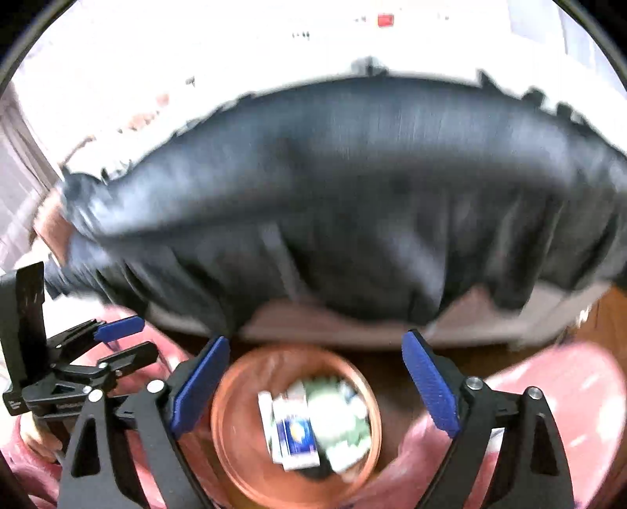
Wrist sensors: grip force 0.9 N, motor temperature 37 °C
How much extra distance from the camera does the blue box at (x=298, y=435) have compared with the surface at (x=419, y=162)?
Close to 20.0 centimeters.

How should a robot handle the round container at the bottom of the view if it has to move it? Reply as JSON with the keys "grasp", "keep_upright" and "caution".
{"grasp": "pinch the rim or support it from both sides", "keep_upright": true, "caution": "it has loose items inside that could spill if it tips"}

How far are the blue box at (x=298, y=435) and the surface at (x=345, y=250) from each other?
The distance is about 30.2 centimeters.

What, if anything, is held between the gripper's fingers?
The gripper isn't holding anything.

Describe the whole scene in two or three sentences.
A large, wrinkled dark covering is draped over something pale across the middle of the view, with a bright white area behind it. Below it, a round reddish-brown container holding assorted small items sits on a brown floor. Two black gripper fingers with blue pads reach in from the bottom, with shiny pink material on either side.

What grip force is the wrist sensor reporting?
0.9 N

